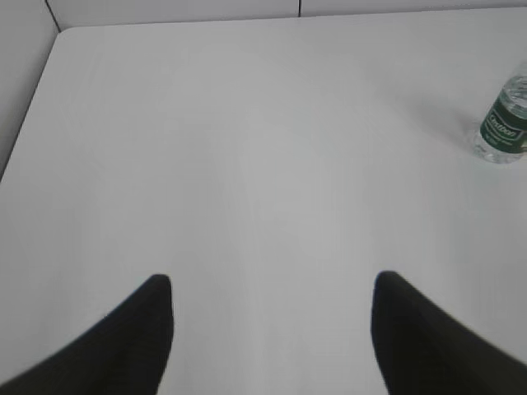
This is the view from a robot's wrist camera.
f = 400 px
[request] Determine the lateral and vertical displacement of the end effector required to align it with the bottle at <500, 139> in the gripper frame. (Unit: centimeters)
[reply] Move 26.5 cm right and 4.4 cm down.
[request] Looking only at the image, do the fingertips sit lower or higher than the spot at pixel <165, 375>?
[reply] In the image, the fingertips appear higher than the spot at pixel <165, 375>.
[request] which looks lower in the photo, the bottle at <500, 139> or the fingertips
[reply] In the photo, the fingertips appear lower than the bottle at <500, 139>.
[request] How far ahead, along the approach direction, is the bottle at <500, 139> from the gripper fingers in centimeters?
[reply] 35.5 cm from the fingertips.
